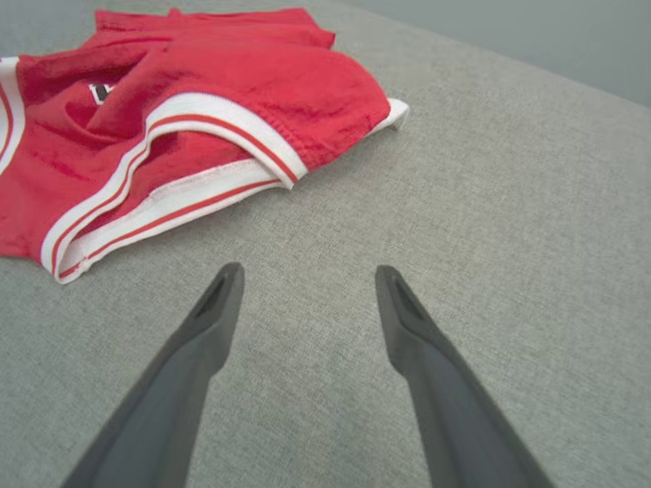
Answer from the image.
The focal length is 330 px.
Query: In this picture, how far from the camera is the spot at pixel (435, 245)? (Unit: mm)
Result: 206 millimetres.
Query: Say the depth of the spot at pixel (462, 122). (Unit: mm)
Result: 253 millimetres.
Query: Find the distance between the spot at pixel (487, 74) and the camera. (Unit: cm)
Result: 28.7 centimetres.
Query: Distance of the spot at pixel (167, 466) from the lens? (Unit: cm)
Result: 5.7 centimetres.
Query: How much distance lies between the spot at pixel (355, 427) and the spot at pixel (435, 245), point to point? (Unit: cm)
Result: 11.0 centimetres.
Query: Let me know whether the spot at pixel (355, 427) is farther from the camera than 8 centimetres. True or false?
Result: True.
